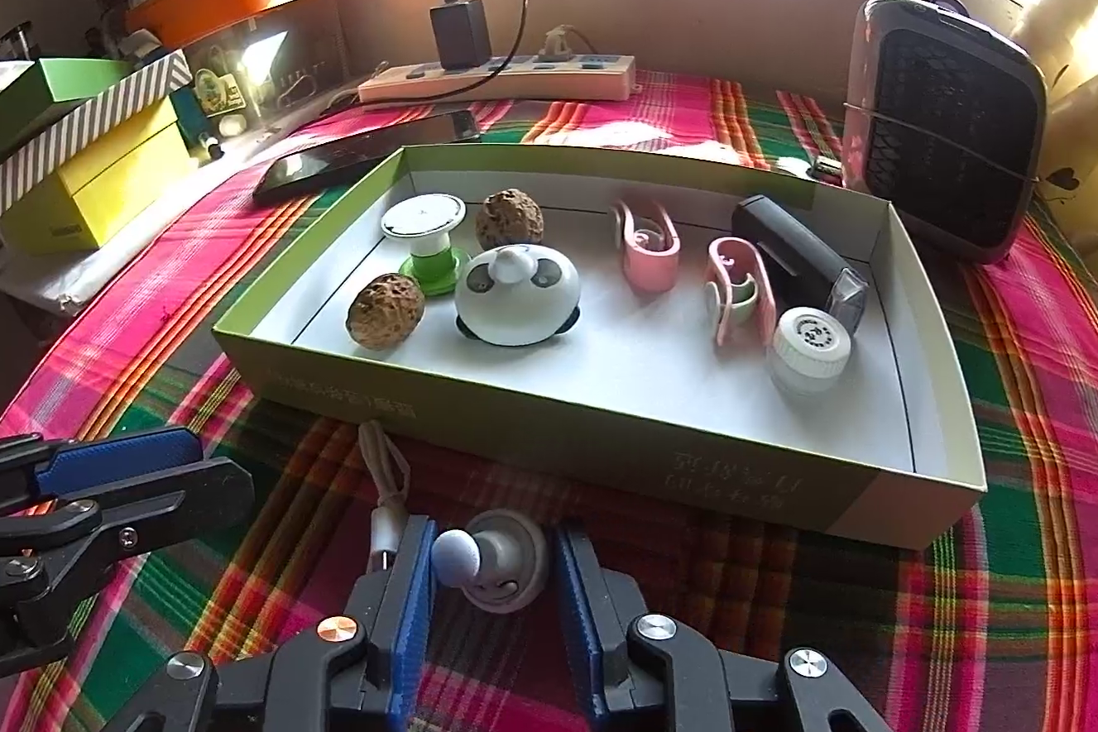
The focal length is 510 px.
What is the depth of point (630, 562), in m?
0.127
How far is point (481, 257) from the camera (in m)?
0.184
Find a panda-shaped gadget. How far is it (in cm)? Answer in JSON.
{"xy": [517, 300], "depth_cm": 17.3}
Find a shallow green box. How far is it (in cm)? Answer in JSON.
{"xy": [577, 420], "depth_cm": 11.9}
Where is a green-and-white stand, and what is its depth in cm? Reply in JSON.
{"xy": [428, 238], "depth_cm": 18.3}
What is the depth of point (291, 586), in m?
0.135
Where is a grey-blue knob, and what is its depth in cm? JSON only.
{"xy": [506, 573], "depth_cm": 10.5}
